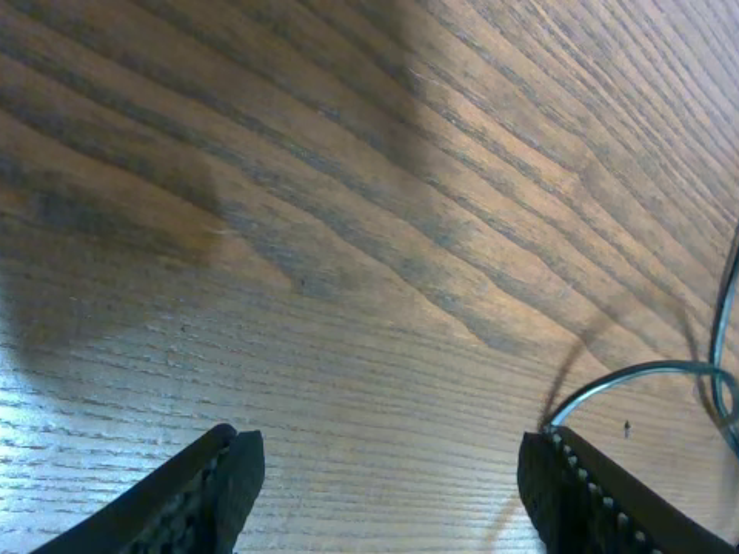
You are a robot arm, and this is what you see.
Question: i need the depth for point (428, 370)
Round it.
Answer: Approximately 0.17 metres.

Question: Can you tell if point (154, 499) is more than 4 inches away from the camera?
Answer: No.

